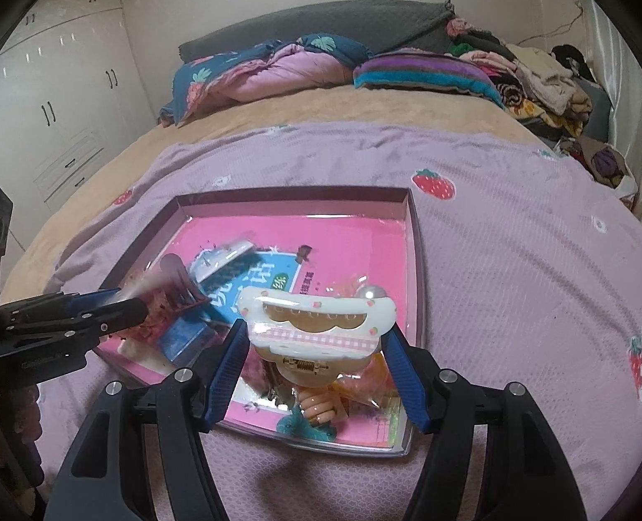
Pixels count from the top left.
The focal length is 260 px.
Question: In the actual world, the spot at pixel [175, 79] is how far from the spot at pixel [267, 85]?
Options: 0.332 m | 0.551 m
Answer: 0.551 m

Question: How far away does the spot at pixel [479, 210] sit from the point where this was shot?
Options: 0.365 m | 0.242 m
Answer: 0.242 m

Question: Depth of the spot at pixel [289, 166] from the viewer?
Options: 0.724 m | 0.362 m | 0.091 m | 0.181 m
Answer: 0.362 m

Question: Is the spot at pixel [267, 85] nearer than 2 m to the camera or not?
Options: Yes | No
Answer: Yes

